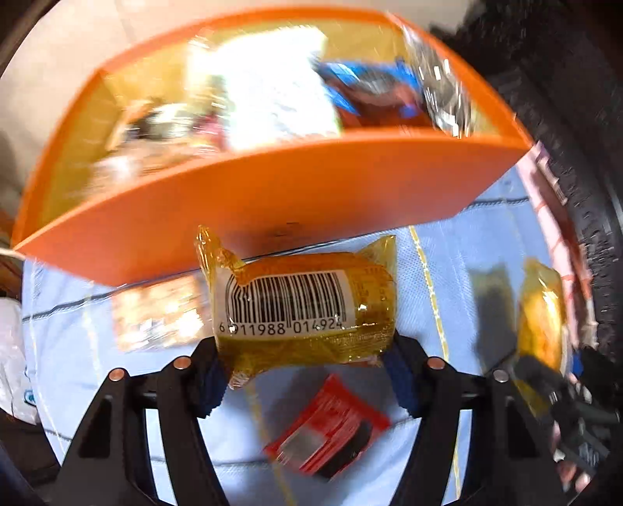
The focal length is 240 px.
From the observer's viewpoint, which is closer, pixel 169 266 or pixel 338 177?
pixel 338 177

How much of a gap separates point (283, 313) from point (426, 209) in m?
0.134

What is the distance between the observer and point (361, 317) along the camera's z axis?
8.5 centimetres

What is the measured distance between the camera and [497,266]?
19.7cm

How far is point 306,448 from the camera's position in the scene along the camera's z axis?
0.125 m

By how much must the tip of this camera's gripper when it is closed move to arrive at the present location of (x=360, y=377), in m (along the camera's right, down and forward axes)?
(0.040, 0.057, 0.031)

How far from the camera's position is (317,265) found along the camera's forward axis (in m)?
0.097

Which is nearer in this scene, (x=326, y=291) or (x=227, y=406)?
(x=326, y=291)

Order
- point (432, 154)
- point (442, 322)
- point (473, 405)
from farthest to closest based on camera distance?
point (442, 322), point (432, 154), point (473, 405)

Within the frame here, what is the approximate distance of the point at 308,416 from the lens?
0.136 m

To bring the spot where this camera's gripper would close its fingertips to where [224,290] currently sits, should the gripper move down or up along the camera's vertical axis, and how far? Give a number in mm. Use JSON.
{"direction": "up", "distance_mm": 21}

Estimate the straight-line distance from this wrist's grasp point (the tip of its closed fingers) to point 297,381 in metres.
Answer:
0.065

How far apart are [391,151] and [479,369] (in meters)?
0.216

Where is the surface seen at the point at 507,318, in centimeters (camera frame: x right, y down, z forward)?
(21.1, 6.6, 18.1)

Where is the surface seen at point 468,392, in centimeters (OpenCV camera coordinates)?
(5.7, 4.8, 6.1)

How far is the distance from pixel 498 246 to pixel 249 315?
262 millimetres

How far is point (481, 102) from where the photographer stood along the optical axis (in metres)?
0.123

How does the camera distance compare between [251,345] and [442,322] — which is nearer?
[251,345]

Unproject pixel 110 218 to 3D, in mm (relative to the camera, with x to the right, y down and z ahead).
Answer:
(-79, -15, 72)

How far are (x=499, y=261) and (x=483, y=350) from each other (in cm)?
9.8

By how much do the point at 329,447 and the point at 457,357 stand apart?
0.436 feet

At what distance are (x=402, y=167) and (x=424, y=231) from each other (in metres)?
0.122

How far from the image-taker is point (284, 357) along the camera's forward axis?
0.283 ft

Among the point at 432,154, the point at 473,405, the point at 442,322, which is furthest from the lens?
the point at 442,322

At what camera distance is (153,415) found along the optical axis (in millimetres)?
136

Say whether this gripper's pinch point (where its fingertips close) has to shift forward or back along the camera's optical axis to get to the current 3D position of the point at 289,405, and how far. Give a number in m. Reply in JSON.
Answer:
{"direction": "forward", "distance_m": 0.024}

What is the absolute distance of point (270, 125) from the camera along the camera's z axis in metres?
0.104
